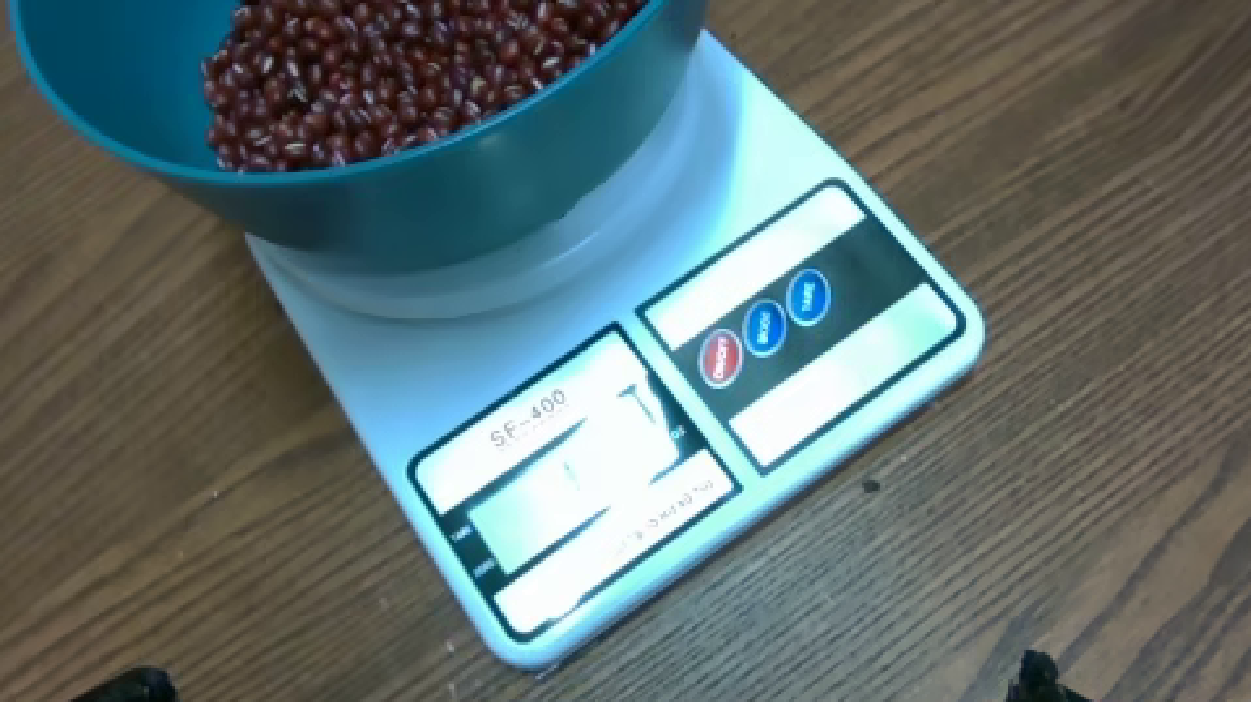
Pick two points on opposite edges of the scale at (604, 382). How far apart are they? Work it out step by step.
True span ≈ 15.2 cm
Edges: (379, 466), (848, 167)
Span in pixels = √((848 - 379)² + (466 - 167)²) = 556 px
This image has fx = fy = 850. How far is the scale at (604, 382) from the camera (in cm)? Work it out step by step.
Depth = focal length × true span / span in pixels = 850 × 15.2 / 556 = 23.2 cm
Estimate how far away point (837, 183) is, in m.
0.233
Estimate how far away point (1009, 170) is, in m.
0.251
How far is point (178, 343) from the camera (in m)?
0.273
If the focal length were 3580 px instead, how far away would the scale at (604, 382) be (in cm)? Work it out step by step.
Depth = focal length × true span / span in pixels = 3580 × 15.2 / 556 = 97.9 cm
